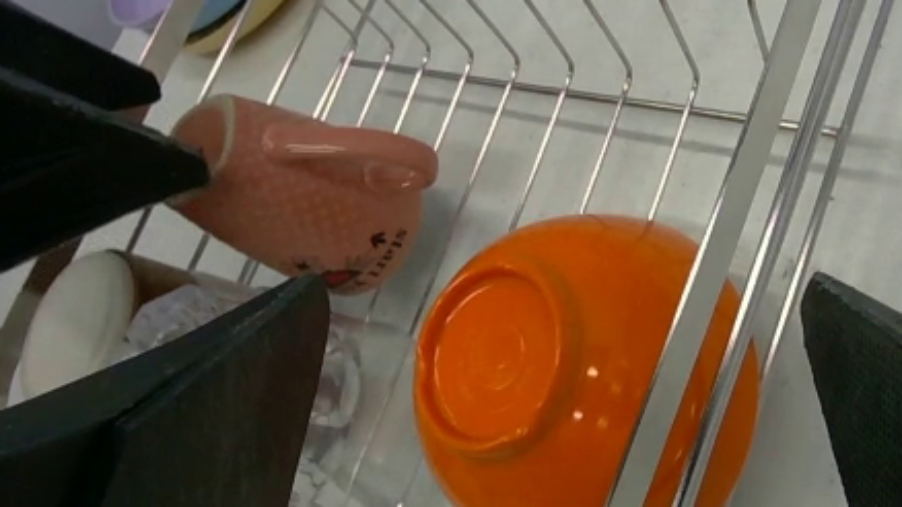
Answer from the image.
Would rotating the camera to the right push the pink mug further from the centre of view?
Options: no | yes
yes
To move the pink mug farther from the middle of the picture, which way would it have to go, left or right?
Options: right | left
left
